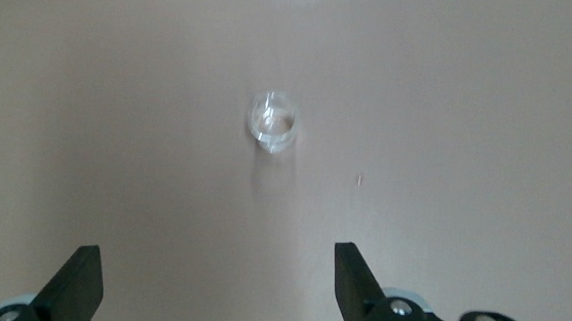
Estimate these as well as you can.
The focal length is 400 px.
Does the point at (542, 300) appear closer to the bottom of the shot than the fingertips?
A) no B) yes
B
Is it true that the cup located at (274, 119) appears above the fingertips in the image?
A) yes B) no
A
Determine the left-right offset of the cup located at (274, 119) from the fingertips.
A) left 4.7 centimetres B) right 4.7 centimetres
B
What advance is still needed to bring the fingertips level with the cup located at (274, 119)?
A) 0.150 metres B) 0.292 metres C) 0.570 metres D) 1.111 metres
B
